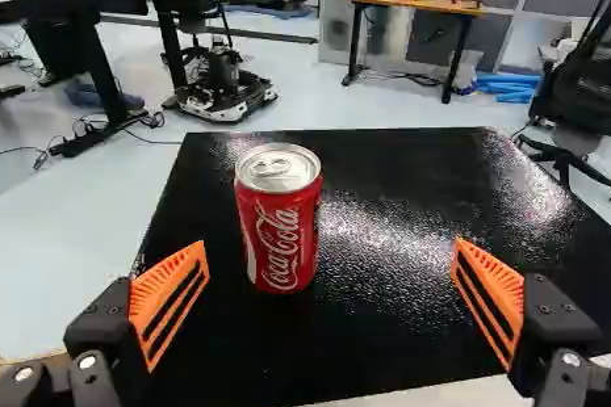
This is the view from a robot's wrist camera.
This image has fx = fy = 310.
### What is the maximum extent of the red drink can at pixel (277,223) (centimetres)? Digits only.
11.6

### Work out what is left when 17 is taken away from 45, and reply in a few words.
28 is left

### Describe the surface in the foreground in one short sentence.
It is a shiny, black, textured tabletop.

### What's the actual width across the red drink can at pixel (277,223) (centimetres)? Digits only.
5.3

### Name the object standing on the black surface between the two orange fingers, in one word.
can

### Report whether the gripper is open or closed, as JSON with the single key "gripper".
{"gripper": "open"}

